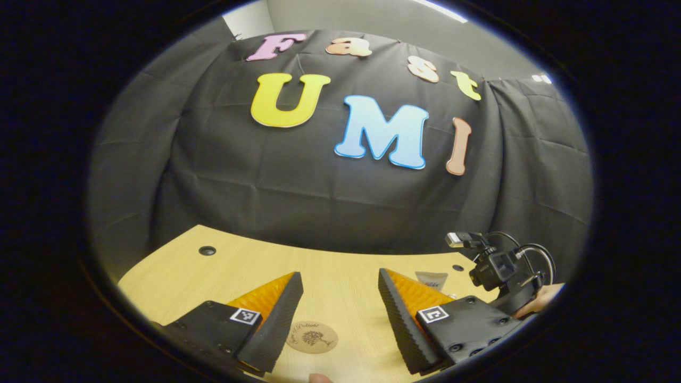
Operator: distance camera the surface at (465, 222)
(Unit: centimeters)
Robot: It's 79.0 cm away.
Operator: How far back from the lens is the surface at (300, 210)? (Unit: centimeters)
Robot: I'd estimate 71.1 cm.
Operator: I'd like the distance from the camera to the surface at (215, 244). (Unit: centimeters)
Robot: Close to 45.1 cm.
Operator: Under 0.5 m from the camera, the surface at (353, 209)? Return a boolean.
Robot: False
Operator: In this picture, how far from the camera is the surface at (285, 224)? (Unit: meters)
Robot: The depth is 0.709 m.
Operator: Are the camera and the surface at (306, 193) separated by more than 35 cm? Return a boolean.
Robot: True
